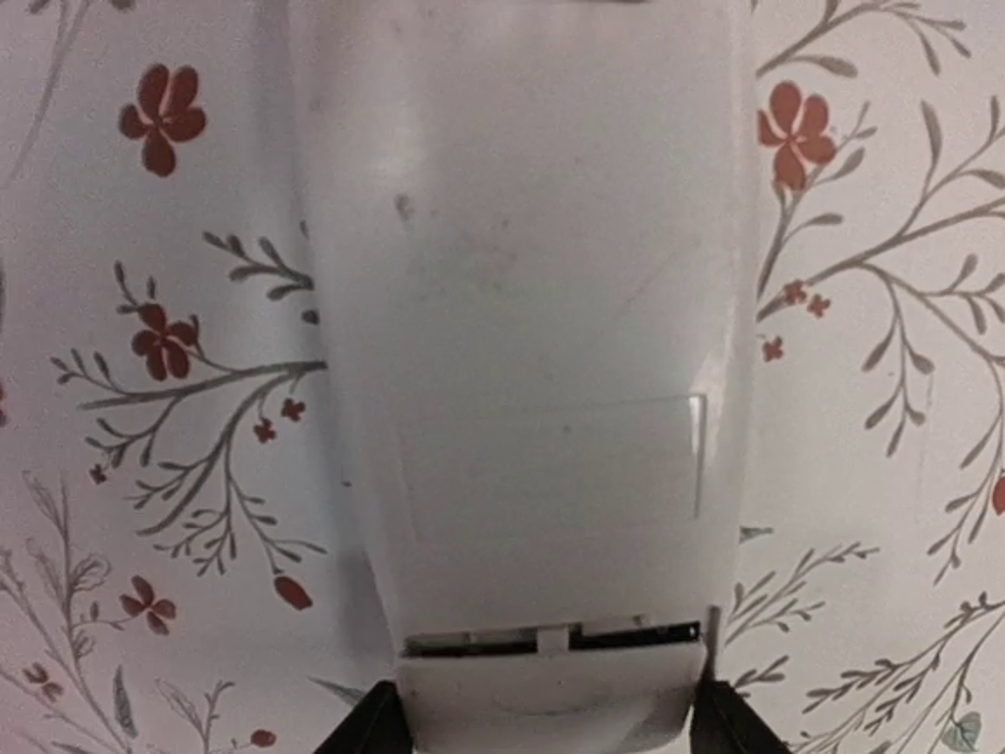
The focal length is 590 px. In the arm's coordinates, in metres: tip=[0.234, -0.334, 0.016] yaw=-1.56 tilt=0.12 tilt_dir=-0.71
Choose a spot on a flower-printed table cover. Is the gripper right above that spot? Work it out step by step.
Flower-printed table cover: pixel (192, 617)
Going straight down, the gripper lands at: (552, 714)
Error right in the image ≈ -0.072 m
Error up in the image ≈ 0.007 m
Image right, in the arm's axes = (cos(yaw), sin(yaw)) = (cos(-1.56), sin(-1.56)) = (0.011, -1.000)
Image up, in the arm's axes = (-sin(yaw), cos(yaw)) = (1.000, 0.011)
Move = error right × image right + error up × image up = -0.072 × (0.011, -1.000) + 0.007 × (1.000, 0.011) = (0.006, 0.072) m
New position = tip + move = (0.234, -0.334) + (0.006, 0.072) = (0.240, -0.262) m
Length of the move = √(0.006² + 0.072²) = 0.072 m
Lined up (within 0.02 m)? 0.072 ≥ 0.02, so no
